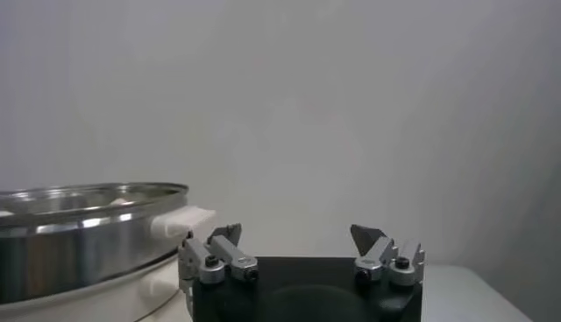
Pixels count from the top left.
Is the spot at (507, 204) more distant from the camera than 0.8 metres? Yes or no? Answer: No
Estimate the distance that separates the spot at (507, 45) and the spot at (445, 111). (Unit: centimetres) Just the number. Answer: 16.8
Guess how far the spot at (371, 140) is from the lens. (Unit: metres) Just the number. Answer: 0.620
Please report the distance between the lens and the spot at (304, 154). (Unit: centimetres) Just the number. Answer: 63.6
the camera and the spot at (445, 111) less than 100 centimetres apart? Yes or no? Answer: Yes
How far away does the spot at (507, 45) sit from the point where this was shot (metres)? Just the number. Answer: 0.570
